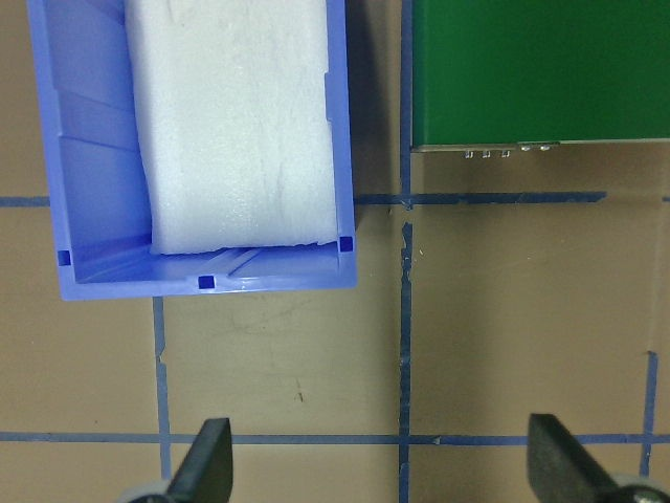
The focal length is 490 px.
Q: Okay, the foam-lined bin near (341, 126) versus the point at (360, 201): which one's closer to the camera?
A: The foam-lined bin near (341, 126)
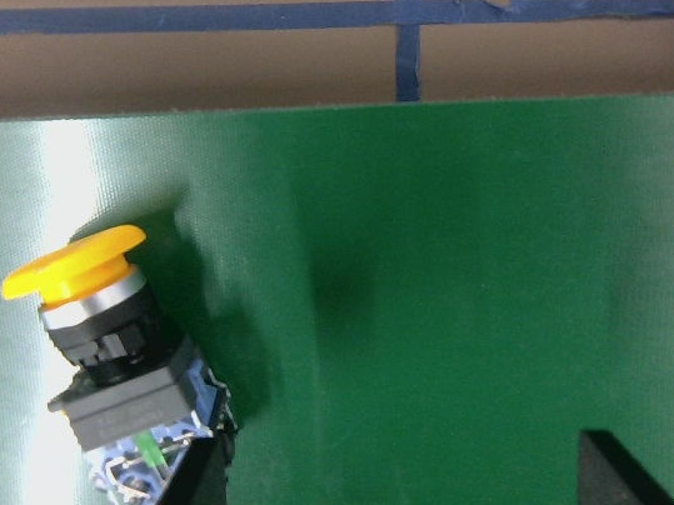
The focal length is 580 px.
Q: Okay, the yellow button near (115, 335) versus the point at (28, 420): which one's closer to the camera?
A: The yellow button near (115, 335)
